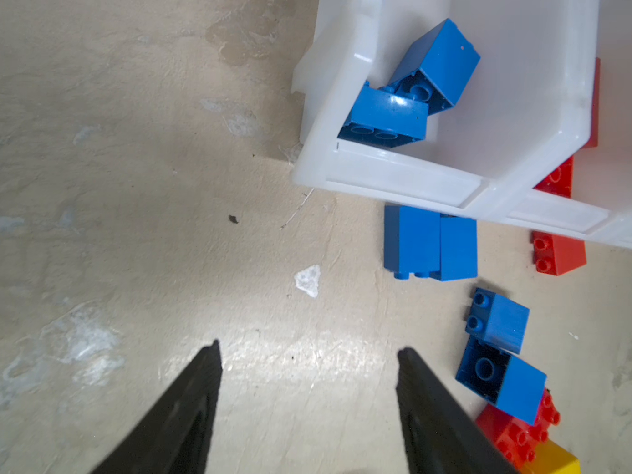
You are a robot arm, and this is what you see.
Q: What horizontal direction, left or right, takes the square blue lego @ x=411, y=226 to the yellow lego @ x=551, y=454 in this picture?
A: Right.
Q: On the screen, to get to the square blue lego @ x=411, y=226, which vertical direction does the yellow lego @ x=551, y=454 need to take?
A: Up.
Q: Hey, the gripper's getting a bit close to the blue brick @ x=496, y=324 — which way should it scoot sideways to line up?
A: Right.
